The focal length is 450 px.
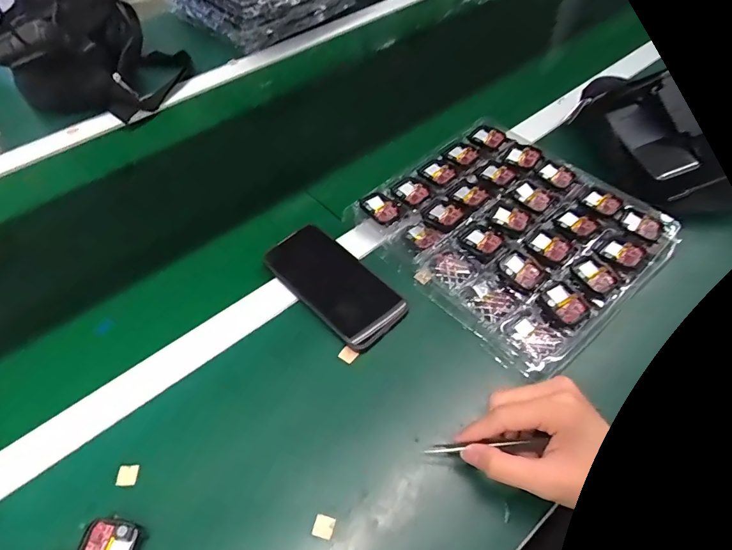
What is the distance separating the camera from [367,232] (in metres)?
0.51

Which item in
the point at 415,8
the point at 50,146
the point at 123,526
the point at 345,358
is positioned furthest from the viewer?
the point at 415,8

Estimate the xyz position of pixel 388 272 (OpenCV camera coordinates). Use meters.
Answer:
(0.024, -0.002, 0.487)

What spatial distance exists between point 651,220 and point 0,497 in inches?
26.58

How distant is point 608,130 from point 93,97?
0.73 metres

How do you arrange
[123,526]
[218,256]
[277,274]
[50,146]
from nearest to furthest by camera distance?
1. [123,526]
2. [277,274]
3. [218,256]
4. [50,146]

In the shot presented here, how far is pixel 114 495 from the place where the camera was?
37.2 cm

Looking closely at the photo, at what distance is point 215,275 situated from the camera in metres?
0.57

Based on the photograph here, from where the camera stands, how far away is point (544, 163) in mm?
552

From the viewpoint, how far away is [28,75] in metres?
0.65

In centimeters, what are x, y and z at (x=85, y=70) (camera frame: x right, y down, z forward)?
(-41.1, -29.9, 66.1)

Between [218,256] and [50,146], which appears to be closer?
[218,256]

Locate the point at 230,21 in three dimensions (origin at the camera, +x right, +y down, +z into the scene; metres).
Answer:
(-0.232, -0.433, 0.772)

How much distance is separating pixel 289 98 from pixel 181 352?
642mm

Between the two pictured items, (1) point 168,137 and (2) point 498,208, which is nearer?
(2) point 498,208

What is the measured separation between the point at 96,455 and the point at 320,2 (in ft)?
2.62

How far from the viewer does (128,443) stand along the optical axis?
398 millimetres

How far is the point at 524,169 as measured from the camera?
55.3cm

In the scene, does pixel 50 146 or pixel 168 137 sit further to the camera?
pixel 168 137

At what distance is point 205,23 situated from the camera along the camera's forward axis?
83.0 centimetres

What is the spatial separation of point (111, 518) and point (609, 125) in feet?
2.25

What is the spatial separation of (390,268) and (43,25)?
0.59 m

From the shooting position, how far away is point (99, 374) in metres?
0.55
